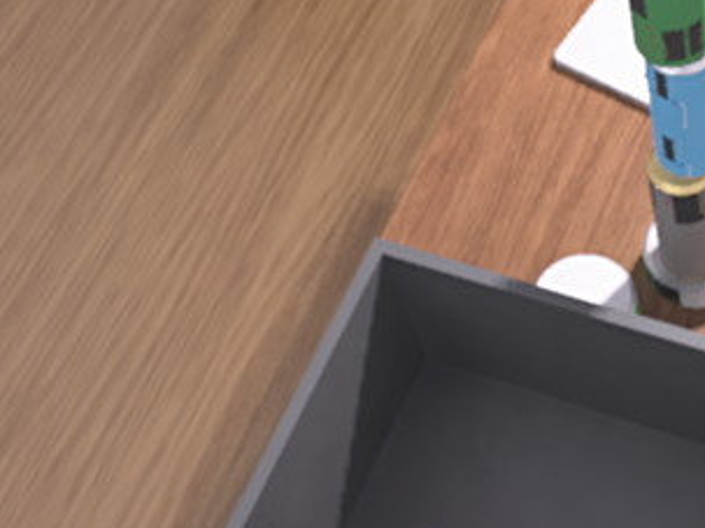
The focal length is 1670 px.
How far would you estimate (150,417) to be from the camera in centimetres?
244.3

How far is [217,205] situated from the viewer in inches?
102.38

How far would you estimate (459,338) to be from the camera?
128.7 centimetres

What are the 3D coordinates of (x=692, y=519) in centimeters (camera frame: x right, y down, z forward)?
(25.1, 19.1, 123.2)

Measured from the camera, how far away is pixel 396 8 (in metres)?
2.718

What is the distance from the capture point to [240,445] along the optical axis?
93.99 inches

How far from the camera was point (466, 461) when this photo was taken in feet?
4.258

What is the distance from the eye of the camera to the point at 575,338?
46.91 inches

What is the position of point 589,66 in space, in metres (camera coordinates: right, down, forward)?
(0.206, -0.173, 1.446)

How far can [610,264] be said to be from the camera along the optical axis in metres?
1.318
